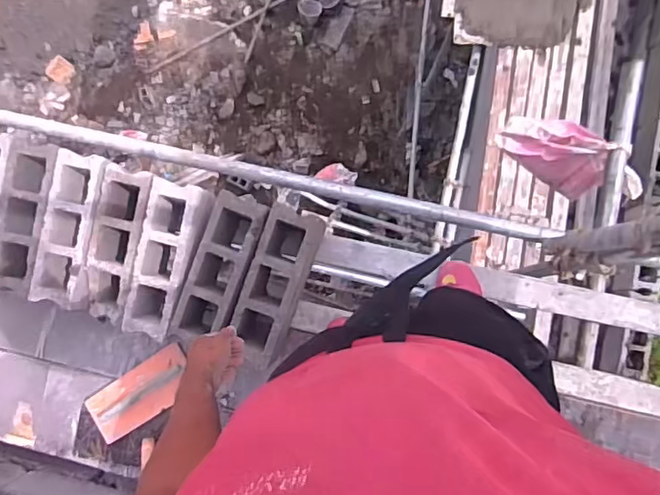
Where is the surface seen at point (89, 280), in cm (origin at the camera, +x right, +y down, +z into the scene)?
(-66.5, 9.0, 142.7)

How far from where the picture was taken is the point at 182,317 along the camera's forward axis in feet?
4.482

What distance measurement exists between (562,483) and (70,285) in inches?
54.00

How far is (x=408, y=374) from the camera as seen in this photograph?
15.81 inches

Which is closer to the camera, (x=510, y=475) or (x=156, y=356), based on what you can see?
(x=510, y=475)

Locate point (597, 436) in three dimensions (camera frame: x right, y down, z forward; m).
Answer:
(0.727, 0.520, 1.520)

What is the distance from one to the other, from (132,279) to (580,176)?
54.96 inches

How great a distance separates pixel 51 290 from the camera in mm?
1388

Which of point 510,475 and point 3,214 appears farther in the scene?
point 3,214

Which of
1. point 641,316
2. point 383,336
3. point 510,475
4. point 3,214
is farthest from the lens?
point 641,316

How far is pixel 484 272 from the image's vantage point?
1.526m

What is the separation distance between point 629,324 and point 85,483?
5.498 ft

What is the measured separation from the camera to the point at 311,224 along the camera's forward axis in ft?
4.674

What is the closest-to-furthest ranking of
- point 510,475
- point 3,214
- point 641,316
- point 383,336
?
point 510,475 < point 383,336 < point 3,214 < point 641,316

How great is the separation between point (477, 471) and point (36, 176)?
1.477m

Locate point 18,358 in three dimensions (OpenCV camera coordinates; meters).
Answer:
(-0.971, 0.346, 1.572)

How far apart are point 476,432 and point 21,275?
4.643ft

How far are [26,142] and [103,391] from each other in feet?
2.461

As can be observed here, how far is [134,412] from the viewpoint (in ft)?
5.064

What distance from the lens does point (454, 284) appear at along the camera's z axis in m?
1.449

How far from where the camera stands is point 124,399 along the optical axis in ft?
4.991

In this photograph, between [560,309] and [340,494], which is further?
[560,309]

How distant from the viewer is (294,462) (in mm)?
325
